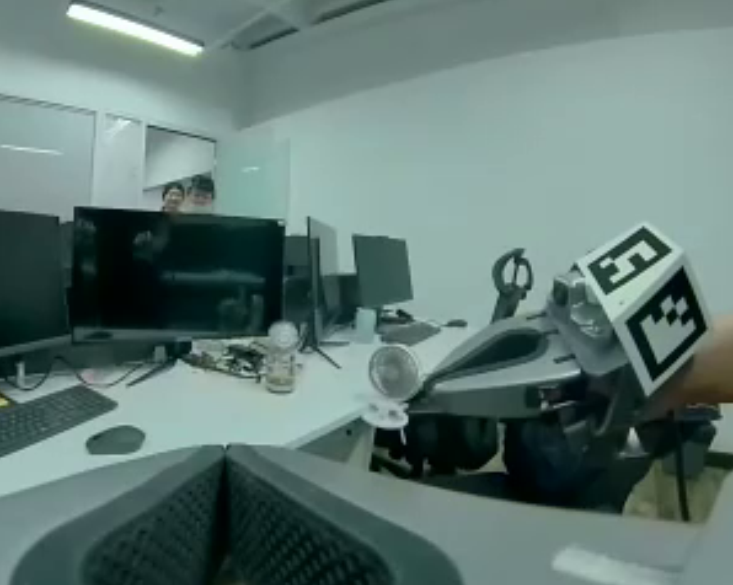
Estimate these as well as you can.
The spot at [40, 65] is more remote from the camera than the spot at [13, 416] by 1.54 meters.
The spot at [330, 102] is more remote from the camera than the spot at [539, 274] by 0.71 meters.
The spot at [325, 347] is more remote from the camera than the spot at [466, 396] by 1.18 meters.
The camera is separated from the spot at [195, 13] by 3.02 meters.
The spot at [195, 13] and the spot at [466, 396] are 4.45 meters apart.
